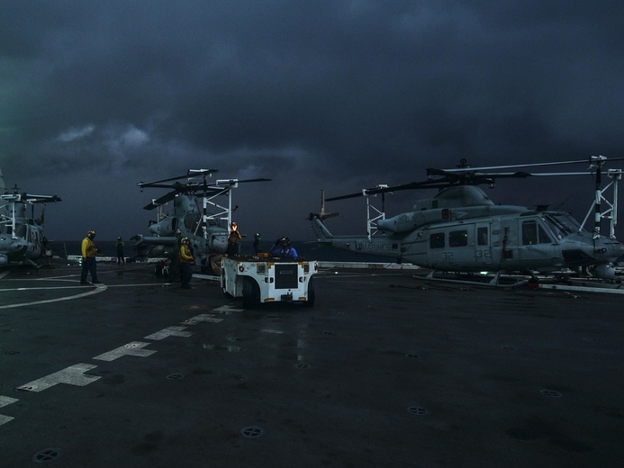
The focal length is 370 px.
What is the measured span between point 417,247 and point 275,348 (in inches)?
487

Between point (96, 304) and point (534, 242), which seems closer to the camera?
point (96, 304)

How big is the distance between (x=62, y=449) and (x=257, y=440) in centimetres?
162

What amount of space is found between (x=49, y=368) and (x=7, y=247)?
17.8 meters

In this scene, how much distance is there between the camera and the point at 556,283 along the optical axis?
15.0 m

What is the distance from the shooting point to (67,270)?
68.6 feet

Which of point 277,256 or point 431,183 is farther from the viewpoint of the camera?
point 431,183

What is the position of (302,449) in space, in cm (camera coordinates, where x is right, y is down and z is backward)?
(-8, 184, -302)

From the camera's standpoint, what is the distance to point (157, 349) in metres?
5.76

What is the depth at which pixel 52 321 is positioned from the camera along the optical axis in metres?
7.58

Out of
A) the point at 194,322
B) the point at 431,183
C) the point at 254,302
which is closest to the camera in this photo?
the point at 194,322

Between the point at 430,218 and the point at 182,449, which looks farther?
the point at 430,218

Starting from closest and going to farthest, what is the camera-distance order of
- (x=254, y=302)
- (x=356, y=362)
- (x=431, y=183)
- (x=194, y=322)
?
(x=356, y=362)
(x=194, y=322)
(x=254, y=302)
(x=431, y=183)

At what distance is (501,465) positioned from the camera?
2.90m

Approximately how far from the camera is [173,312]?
8.77 meters

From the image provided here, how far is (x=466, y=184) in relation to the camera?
16.7m

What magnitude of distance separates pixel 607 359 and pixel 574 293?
835cm

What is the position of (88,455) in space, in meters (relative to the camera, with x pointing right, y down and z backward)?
(-1.82, 1.81, -2.77)

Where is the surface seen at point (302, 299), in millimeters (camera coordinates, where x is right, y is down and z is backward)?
(-267, 1747, -9617)

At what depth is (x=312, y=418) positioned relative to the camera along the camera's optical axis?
3584 mm

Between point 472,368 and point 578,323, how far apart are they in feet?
15.8

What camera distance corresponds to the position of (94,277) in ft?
47.1

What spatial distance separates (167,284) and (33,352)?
369 inches
